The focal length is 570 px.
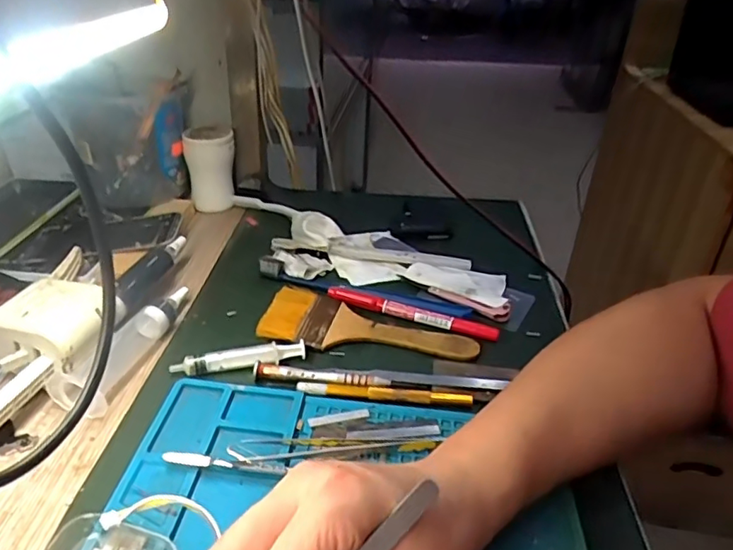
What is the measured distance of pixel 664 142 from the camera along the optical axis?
35.15 inches

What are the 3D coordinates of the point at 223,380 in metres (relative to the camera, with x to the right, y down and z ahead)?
(-0.097, 0.072, 0.379)

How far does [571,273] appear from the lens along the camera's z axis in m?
1.07

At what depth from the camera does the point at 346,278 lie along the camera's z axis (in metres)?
0.51

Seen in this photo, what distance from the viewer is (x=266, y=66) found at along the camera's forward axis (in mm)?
527

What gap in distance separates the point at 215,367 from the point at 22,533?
0.15 m

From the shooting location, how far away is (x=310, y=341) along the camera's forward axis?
41.7 centimetres

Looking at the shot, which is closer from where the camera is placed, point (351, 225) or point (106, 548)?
point (106, 548)

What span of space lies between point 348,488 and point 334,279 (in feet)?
0.97

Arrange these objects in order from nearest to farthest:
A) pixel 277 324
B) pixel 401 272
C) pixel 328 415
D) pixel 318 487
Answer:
pixel 318 487 < pixel 328 415 < pixel 277 324 < pixel 401 272

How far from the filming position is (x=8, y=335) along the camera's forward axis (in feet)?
1.15

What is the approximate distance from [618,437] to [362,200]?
0.40 m

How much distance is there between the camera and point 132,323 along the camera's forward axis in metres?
0.42

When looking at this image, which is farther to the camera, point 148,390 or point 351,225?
point 351,225

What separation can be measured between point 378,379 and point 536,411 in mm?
121

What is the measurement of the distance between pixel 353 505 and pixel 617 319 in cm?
21.8

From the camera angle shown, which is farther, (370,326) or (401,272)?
(401,272)

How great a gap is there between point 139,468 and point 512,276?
0.34 meters

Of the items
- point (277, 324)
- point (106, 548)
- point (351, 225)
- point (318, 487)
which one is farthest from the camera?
point (351, 225)

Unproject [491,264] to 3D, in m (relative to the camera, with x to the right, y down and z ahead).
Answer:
(0.111, -0.010, 0.516)

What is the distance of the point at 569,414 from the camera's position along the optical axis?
0.30 metres

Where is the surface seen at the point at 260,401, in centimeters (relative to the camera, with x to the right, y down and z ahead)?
(-6.9, 8.2, 36.5)

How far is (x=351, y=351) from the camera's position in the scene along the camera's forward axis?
419mm
